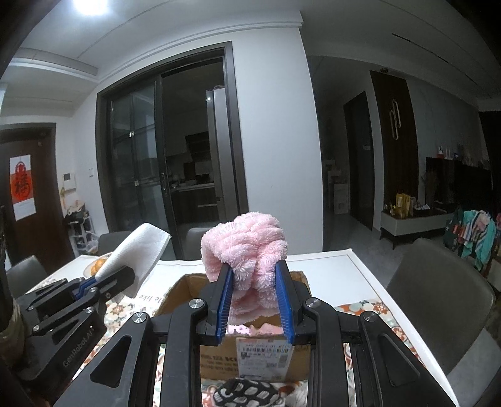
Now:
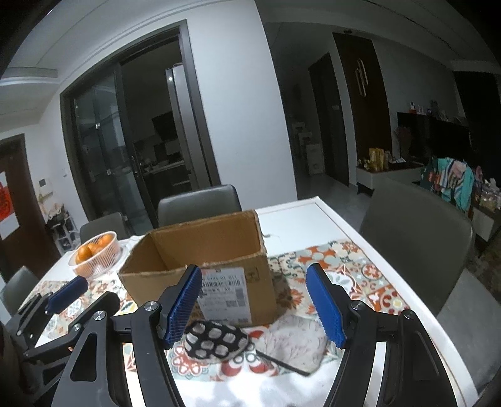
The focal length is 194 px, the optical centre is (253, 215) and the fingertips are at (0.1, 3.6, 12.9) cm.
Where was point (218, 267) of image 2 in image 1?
[271, 338]
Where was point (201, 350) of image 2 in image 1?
[232, 403]
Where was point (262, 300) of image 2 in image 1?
[301, 365]
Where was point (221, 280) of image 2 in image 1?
[270, 348]
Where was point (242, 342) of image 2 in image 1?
[274, 397]
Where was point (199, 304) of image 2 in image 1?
[238, 363]
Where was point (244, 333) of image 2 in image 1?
[276, 389]
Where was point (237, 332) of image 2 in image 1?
[270, 389]
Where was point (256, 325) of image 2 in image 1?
[287, 381]
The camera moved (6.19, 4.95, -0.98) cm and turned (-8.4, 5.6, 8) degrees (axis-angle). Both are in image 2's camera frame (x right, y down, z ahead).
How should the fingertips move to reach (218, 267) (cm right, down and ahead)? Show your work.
Match in image 1: (271, 338)
Lens distortion: too large to triangulate
Depth by eye ≈ 22.5 cm
Right of the camera ≈ -4.2 cm
Down from the camera ≈ 6.3 cm
Offset = (right, down, depth) - fingertips = (-4.2, 6.3, 22.5) - (0.1, 3.6, 12.9) = (-4.3, 2.7, 9.6) cm
Between the fingers? no
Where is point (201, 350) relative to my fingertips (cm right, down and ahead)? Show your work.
Match in image 1: (232, 403)
Lens distortion: too large to triangulate
Depth by eye ≈ 22.4 cm
Right of the camera ≈ -7.5 cm
Down from the camera ≈ 19.7 cm
Offset = (right, down, depth) - fingertips = (-7.5, 19.7, 22.4) - (0.1, 3.6, 12.9) = (-7.6, 16.1, 9.5) cm
Between the fingers? no
